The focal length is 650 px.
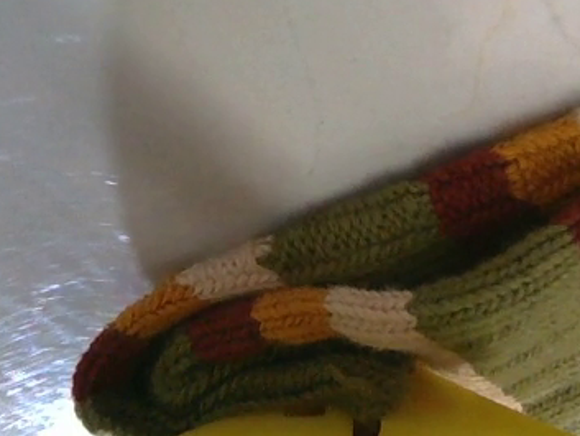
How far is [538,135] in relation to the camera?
6.5cm

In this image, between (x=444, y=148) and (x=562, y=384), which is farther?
(x=562, y=384)

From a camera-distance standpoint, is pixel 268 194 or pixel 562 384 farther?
pixel 562 384

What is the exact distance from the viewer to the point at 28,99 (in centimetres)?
5.5

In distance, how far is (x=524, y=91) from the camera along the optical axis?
0.06 metres

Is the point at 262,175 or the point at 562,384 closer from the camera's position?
the point at 262,175

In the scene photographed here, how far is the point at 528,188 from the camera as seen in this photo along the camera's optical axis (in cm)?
7.0

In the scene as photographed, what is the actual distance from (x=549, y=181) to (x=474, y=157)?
0.01 meters

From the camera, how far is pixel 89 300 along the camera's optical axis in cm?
7.9

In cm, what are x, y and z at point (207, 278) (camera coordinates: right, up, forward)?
(-0.9, -0.7, 7.5)

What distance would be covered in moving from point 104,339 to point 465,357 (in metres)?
0.04

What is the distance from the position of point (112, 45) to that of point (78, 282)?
0.110 ft

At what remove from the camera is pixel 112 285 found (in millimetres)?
77

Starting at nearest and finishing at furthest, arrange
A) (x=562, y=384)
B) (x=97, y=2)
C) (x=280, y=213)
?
(x=97, y=2) < (x=280, y=213) < (x=562, y=384)

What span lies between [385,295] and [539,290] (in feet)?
0.06

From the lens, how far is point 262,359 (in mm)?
81

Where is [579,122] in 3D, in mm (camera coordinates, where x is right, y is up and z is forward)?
(30, 10, 64)

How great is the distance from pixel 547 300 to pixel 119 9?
0.197 ft

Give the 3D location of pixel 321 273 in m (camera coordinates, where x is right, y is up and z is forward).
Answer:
(0.004, -0.006, 0.076)

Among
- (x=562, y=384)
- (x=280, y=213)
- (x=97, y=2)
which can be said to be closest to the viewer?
(x=97, y=2)

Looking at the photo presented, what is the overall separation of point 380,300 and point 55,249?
0.04 meters

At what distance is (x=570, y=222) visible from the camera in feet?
0.24

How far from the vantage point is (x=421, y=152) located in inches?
2.58
